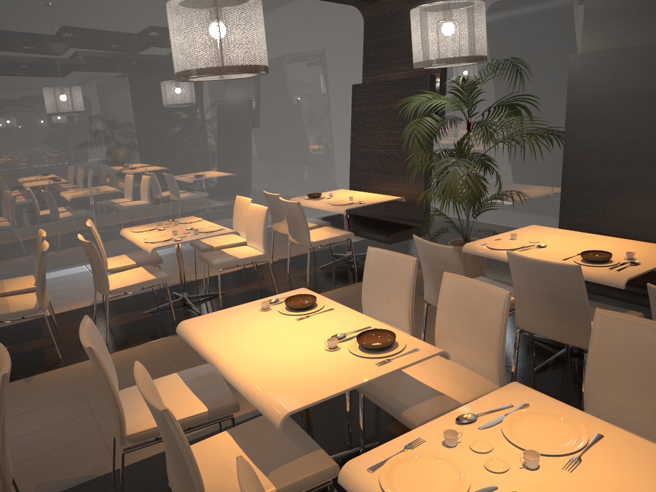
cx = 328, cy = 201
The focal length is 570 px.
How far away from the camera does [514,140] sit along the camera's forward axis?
15.4ft

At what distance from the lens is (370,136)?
6.71 meters

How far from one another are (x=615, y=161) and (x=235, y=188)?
5135 millimetres

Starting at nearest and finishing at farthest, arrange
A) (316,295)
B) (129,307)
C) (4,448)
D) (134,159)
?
(4,448)
(316,295)
(129,307)
(134,159)

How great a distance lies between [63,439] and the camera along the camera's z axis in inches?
127

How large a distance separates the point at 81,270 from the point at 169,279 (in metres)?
2.89

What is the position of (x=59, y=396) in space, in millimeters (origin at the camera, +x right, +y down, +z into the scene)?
(-1781, 1294, 3762)

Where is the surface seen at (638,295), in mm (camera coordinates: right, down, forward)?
(2012, 607, 3671)

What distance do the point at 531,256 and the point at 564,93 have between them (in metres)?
3.28

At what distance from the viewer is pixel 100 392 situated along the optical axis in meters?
3.77

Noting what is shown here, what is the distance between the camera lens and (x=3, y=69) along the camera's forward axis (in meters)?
6.39

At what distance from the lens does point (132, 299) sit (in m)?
5.69

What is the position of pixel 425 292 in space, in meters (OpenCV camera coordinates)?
(0.64, 0.60, 3.75)

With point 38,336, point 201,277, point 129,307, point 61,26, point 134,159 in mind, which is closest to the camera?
point 38,336

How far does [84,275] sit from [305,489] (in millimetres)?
5586

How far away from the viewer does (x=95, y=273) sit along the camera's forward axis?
4.60 m

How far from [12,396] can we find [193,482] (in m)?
2.67

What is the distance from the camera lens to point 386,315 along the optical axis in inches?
131

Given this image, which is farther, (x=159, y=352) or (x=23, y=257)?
(x=23, y=257)

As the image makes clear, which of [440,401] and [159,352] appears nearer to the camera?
[440,401]

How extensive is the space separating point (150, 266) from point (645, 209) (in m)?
4.00

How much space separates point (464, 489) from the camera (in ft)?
4.80

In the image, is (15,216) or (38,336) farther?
(15,216)
